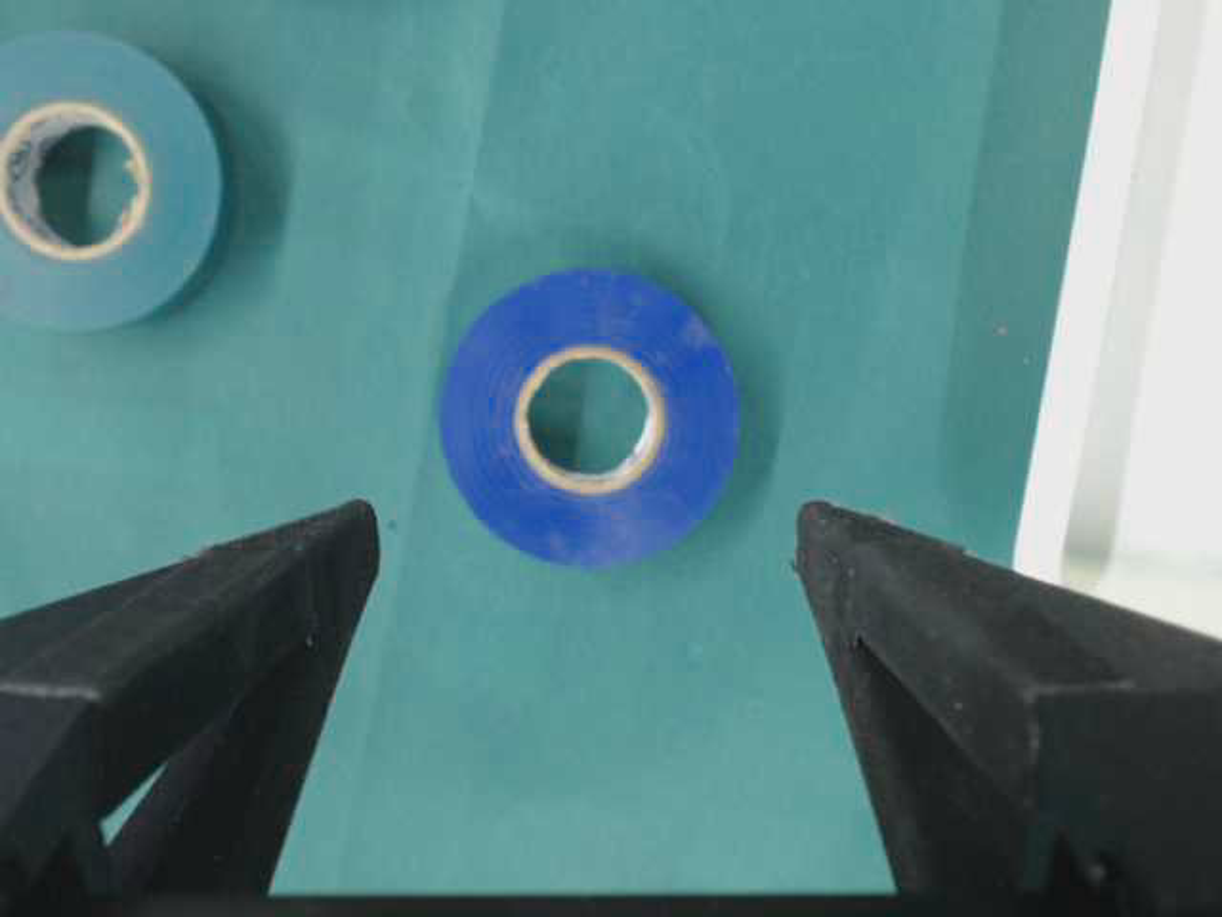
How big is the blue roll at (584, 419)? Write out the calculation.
Real span ≈ 7.1 cm
Edge pixels: (442, 419), (737, 419)
Apparent span = 737 − 442 = 295 px
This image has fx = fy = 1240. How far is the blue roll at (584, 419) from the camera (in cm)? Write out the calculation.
Depth = focal length × real span / apparent span = 1240 × 7.1 / 295 = 29.8 cm
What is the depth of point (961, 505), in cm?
32.4
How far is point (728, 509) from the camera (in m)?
0.321
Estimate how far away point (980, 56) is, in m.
0.306
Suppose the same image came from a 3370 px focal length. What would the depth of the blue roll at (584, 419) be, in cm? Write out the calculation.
Depth = focal length × real span / apparent span = 3370 × 7.1 / 295 = 81.1 cm
